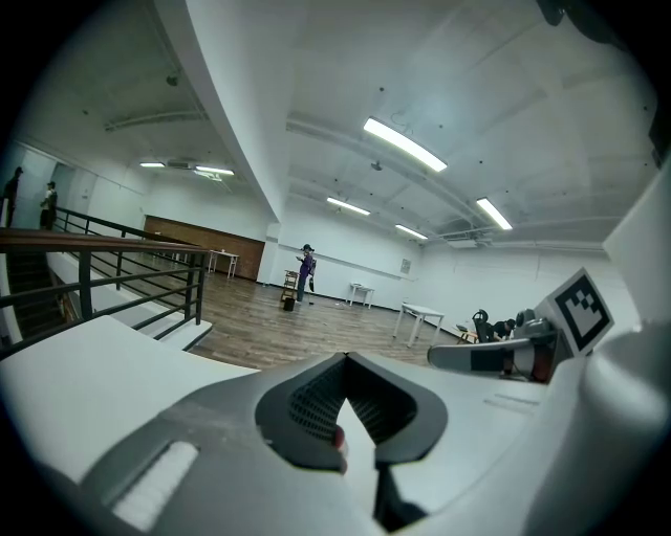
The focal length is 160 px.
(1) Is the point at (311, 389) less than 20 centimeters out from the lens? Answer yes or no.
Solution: Yes
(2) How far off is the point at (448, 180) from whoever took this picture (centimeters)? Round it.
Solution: That's 276 centimeters.
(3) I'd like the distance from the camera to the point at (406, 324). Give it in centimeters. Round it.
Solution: I'd estimate 457 centimeters.
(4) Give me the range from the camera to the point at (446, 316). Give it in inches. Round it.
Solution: About 175 inches from the camera.
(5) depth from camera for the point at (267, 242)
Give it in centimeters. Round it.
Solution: The depth is 474 centimeters.
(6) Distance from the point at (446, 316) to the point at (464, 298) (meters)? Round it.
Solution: It's about 0.84 meters.
